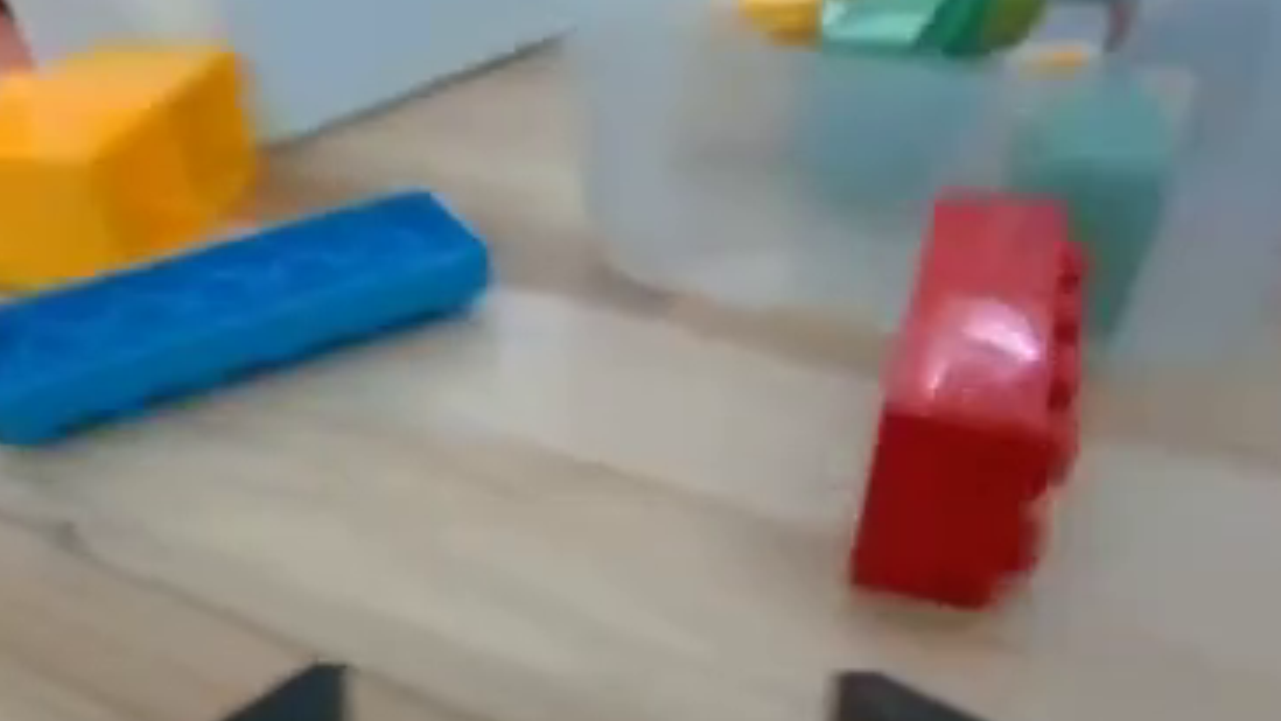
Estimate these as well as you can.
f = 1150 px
How wide is the red block from the gripper's point of view, in cm?
2.6 cm
